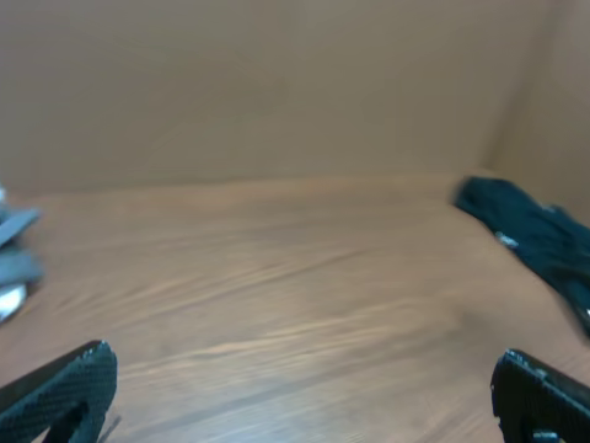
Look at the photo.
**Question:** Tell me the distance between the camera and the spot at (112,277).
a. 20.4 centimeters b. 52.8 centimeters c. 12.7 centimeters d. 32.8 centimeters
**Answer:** b. 52.8 centimeters

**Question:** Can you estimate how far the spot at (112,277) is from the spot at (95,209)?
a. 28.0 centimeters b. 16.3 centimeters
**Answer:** b. 16.3 centimeters

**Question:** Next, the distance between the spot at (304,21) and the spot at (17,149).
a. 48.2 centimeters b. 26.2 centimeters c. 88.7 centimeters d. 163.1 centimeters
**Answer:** a. 48.2 centimeters

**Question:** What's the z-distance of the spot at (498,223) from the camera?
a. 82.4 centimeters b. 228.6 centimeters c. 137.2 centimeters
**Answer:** a. 82.4 centimeters

